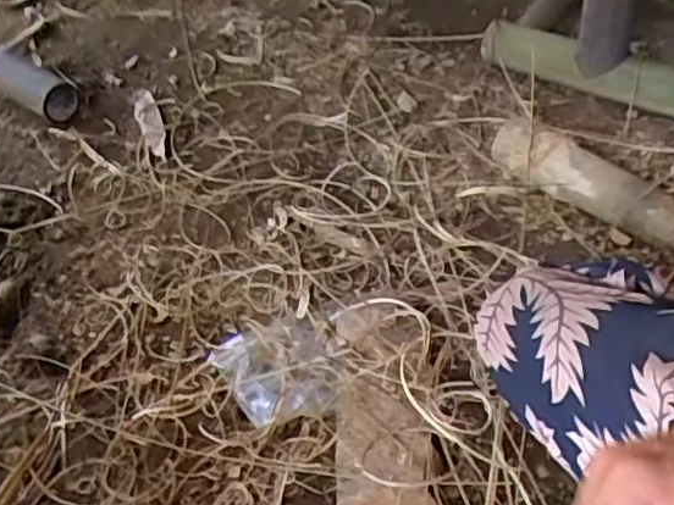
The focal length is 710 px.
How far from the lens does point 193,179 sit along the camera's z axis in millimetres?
1033

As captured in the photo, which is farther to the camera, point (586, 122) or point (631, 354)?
point (586, 122)

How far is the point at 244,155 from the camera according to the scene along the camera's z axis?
1056 millimetres

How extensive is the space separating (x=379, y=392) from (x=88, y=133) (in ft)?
2.15

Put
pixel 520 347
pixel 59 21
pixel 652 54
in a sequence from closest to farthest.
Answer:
pixel 520 347
pixel 652 54
pixel 59 21

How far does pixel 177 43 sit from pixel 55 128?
0.28 m

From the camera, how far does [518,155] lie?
0.94 meters

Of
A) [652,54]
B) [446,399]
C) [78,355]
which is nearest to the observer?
[446,399]

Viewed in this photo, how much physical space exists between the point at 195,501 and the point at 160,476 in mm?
45

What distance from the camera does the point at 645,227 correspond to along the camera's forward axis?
0.87 metres

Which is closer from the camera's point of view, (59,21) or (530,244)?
(530,244)

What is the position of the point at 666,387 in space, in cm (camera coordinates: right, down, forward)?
(22.5, 9.2, 48.3)

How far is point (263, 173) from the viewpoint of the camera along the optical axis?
1.02m

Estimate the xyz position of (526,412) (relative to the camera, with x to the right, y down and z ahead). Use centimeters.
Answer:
(15.9, 13.4, 59.4)

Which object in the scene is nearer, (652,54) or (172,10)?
(652,54)

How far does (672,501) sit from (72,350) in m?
0.73

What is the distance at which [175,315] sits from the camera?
887mm

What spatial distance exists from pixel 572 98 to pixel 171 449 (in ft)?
2.56

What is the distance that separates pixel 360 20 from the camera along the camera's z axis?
4.052 feet

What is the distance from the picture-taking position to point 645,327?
0.53m

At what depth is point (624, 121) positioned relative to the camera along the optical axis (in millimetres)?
1047

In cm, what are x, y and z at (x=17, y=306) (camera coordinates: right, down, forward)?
(-40.2, 6.8, 91.1)

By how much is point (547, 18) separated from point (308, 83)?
0.49 m
